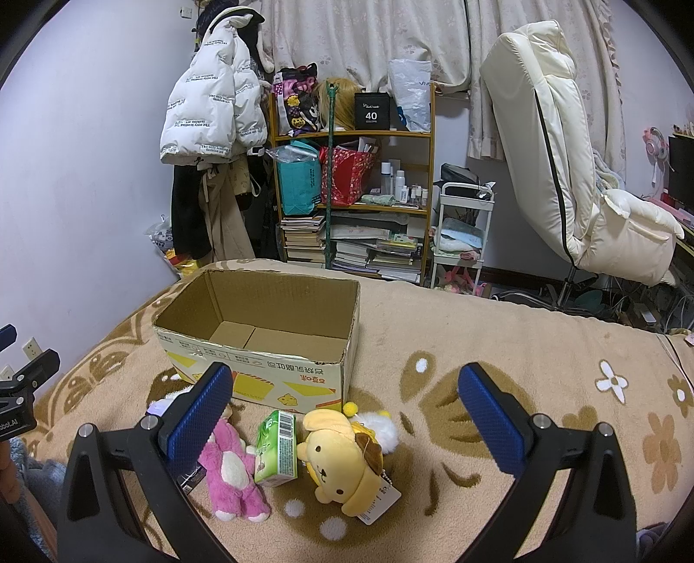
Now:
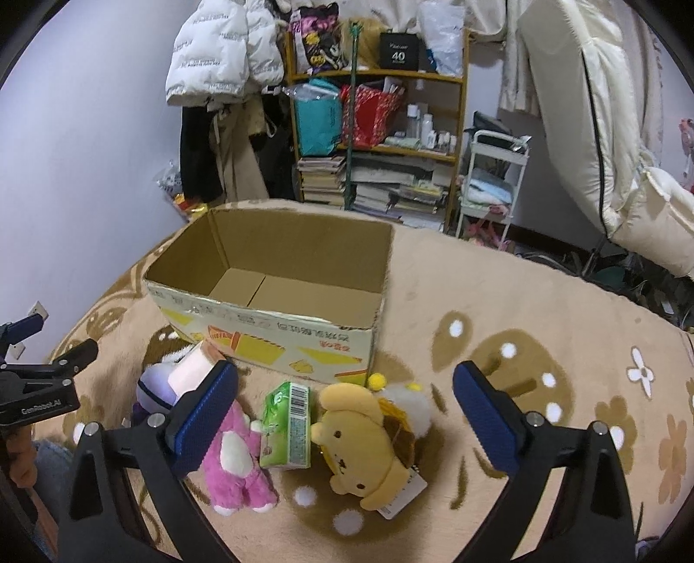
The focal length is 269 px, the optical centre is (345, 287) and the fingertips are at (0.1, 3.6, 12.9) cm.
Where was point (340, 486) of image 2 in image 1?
[323, 495]
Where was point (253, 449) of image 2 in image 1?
[249, 468]
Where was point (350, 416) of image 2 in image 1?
[327, 433]
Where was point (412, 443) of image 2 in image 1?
[380, 454]
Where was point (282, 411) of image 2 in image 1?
[272, 433]
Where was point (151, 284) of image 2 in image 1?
[160, 330]
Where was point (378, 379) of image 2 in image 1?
[350, 406]
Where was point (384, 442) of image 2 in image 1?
[357, 453]
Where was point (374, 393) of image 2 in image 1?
[348, 417]
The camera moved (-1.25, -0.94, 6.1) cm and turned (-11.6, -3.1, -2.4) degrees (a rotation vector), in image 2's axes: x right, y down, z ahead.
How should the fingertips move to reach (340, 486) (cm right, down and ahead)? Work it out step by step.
In image 1: (323, 495)
Lens distortion: too large to triangulate
Depth by eye ≈ 17.7 cm
Right of the camera ≈ -0.4 cm
Down from the camera ≈ 16.6 cm
Offset = (right, down, depth) − fingertips = (-0.4, 16.6, 17.7) − (0.1, 3.6, 12.9) = (-0.5, 13.0, 4.8) cm
If I closed now, would that point be between the fingertips? no
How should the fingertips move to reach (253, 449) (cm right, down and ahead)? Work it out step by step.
In image 1: (249, 468)
Lens distortion: too large to triangulate
Depth by eye ≈ 19.9 cm
Right of the camera ≈ -8.3 cm
Down from the camera ≈ 14.6 cm
Offset = (right, down, depth) − fingertips = (-8.3, 14.6, 19.9) − (0.1, 3.6, 12.9) = (-8.4, 11.0, 7.0) cm
If I closed now, would that point be between the fingertips? no
